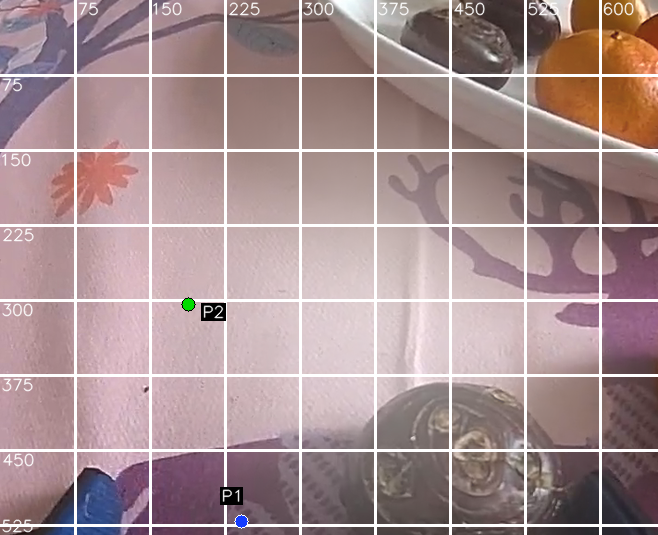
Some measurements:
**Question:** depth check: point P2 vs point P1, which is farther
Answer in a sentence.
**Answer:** Of point P2 and point P1, the one sitting further away is point P2.

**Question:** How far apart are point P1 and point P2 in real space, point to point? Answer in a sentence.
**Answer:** The actual distance between point P1 and point P2 is close to 5.9 cm.

